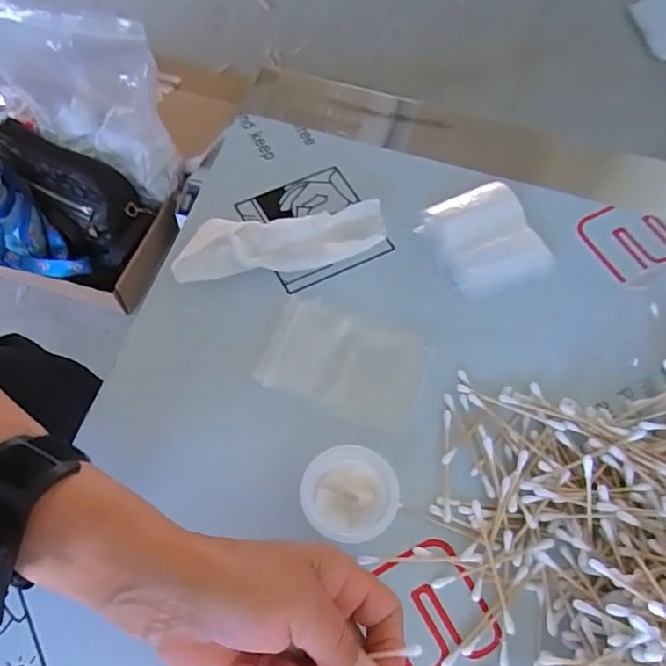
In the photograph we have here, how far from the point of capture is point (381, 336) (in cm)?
36.1

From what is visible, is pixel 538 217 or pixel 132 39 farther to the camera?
pixel 132 39

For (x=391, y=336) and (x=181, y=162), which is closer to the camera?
(x=391, y=336)

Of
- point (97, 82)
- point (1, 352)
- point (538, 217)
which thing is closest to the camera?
point (1, 352)

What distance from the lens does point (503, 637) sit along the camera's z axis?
10.68 inches

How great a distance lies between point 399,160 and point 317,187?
7.4cm

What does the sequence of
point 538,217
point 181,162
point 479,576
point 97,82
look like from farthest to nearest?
1. point 181,162
2. point 97,82
3. point 538,217
4. point 479,576

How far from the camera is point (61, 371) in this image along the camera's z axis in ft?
1.18

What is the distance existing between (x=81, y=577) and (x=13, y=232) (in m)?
0.75

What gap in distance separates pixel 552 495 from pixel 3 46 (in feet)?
2.91

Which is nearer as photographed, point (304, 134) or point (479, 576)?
point (479, 576)

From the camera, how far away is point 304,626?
20.2cm

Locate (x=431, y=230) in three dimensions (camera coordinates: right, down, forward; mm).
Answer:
(74, -74, 402)

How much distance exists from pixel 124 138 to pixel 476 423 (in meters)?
0.75

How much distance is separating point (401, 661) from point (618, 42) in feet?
4.81

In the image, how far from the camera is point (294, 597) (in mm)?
205

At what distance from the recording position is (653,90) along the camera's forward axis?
51.82 inches

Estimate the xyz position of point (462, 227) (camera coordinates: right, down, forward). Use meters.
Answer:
(0.096, -0.076, 0.397)

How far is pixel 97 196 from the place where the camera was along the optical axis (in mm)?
819

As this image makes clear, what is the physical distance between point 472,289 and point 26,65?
2.445 feet

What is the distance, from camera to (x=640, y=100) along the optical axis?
135.0 centimetres

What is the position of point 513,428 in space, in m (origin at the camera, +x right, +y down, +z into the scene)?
(0.116, 0.063, 0.329)

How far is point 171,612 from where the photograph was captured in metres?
0.20
